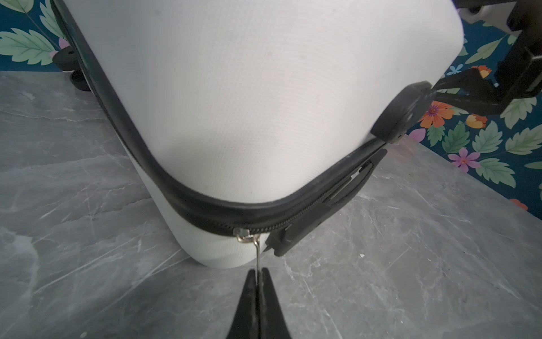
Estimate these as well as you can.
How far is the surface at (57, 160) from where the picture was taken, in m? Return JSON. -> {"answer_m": 0.207}
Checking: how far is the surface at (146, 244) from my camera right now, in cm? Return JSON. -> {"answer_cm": 17.1}
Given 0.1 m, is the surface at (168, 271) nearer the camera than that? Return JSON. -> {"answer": false}
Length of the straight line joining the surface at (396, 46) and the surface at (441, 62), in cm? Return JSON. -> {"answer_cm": 8.4}
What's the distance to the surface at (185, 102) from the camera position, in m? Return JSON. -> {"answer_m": 0.061}
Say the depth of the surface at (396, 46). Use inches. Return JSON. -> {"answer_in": 3.2}
